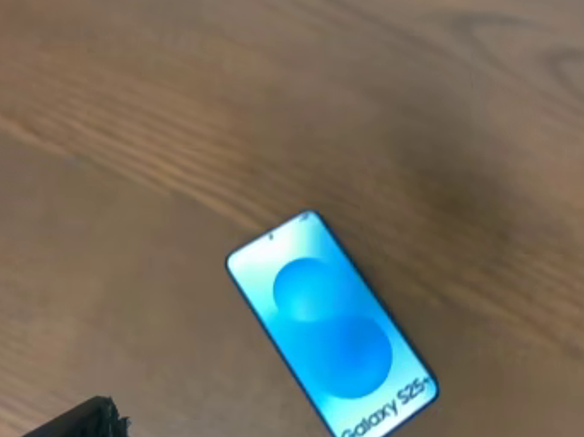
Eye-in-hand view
What is the Euclidean distance from the gripper fingertips to the phone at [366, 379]? Round it. Don't use digits.
=> twenty-seven centimetres
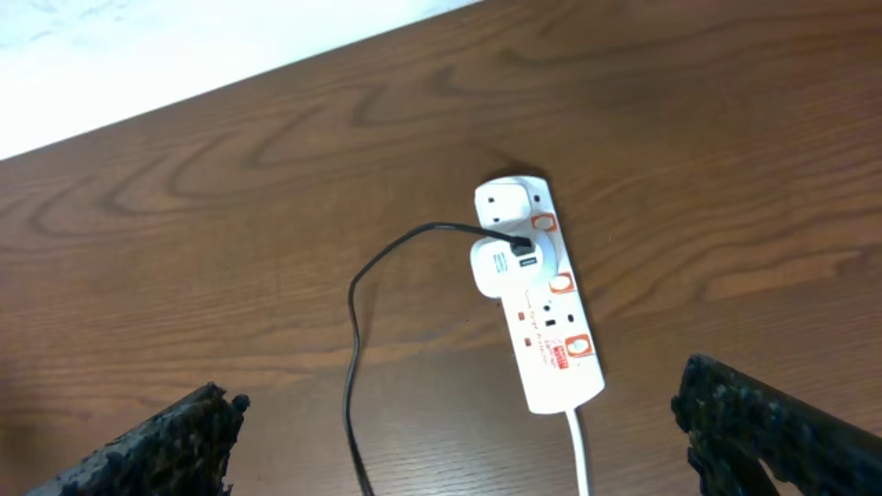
What is the Euclidean distance from the gripper fingertips to the white adapter at [525, 276]? Round it. Don't use digits.
=> twenty-seven centimetres
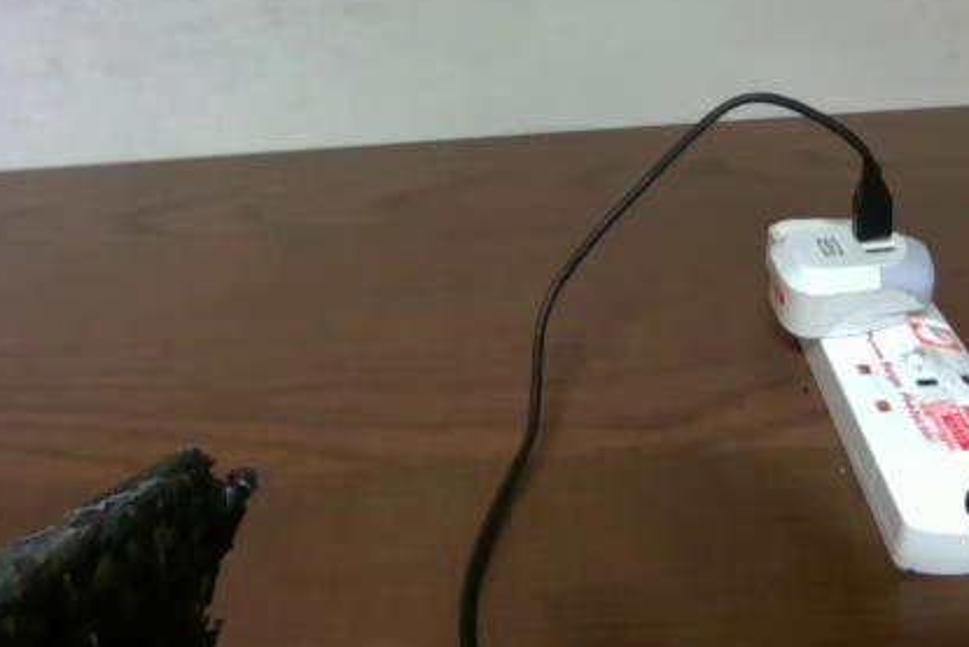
What is the Euclidean distance from the gripper fingertips to the white adapter at [916, 402]? Round it. Don't use digits.
=> twenty-five centimetres
